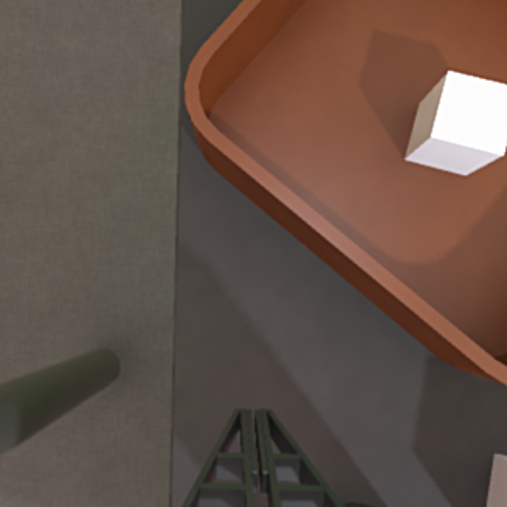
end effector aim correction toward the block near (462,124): right 11 centimetres, up 8 centimetres
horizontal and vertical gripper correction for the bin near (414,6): right 11 centimetres, up 15 centimetres
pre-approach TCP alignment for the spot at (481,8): right 15 centimetres, up 15 centimetres
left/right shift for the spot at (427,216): right 11 centimetres
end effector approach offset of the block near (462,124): 12 centimetres
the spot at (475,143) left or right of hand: right
